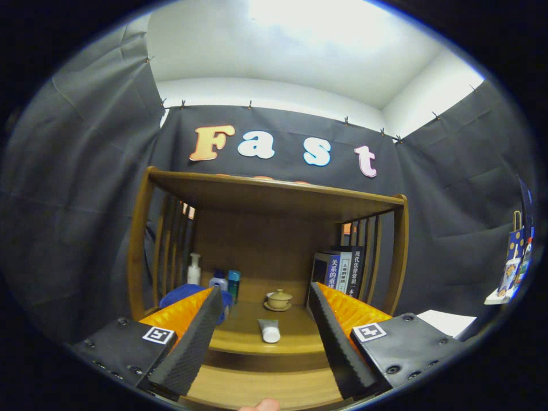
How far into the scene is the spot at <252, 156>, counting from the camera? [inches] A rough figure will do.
Approximately 46in.
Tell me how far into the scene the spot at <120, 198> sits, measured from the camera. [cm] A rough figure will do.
It's 77cm away.
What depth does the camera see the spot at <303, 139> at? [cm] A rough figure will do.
Around 128cm.
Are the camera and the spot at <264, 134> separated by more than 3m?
no
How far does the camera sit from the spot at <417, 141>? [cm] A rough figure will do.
Approximately 134cm.
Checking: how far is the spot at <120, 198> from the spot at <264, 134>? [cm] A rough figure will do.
105cm or so.
